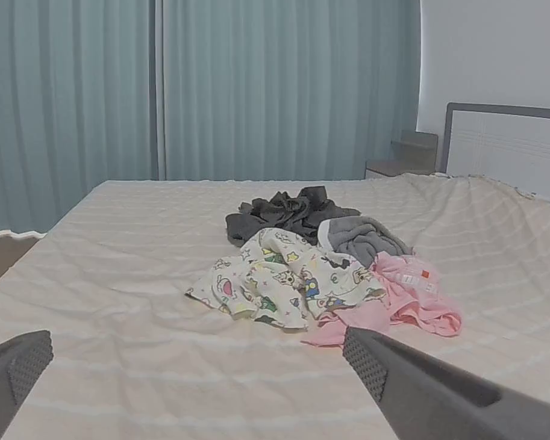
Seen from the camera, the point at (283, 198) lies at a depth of eighty-two centimetres.
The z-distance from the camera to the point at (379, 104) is one hundred ninety-nine centimetres.
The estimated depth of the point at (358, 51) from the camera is one hundred seventy-eight centimetres.
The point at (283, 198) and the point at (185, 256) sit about twenty-nine centimetres from each other.
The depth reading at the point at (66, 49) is one hundred twenty-six centimetres.
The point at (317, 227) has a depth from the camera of eighty-one centimetres.
